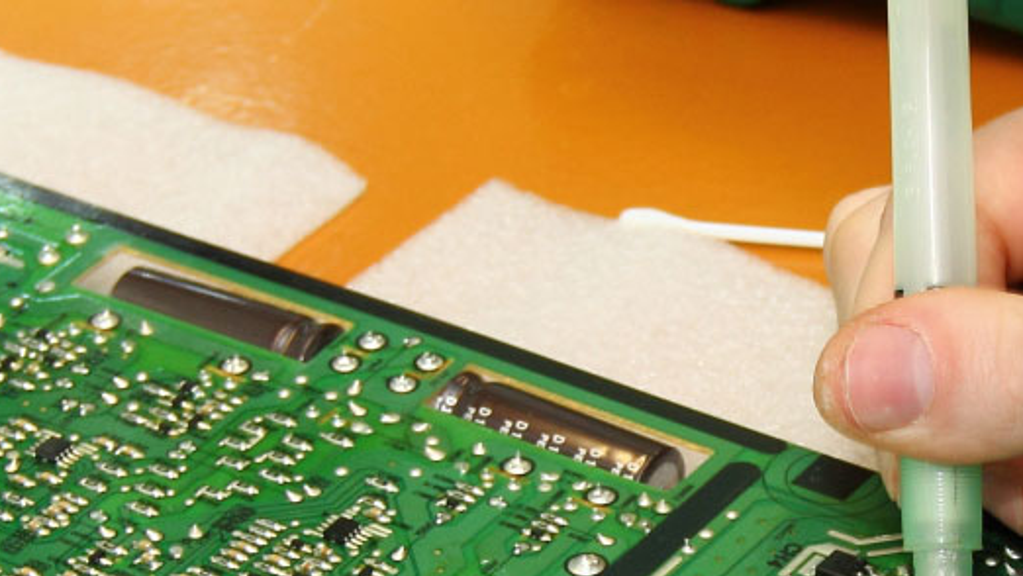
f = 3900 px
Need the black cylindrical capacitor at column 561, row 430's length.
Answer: Best guess, 4.3 centimetres.
